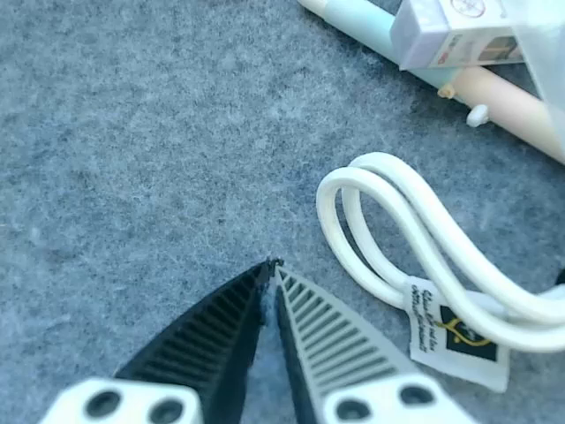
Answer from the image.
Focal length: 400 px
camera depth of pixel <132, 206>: 14 cm
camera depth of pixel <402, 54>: 13 cm
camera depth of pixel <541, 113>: 13 cm
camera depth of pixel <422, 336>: 12 cm
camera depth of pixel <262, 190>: 14 cm
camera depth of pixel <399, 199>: 10 cm
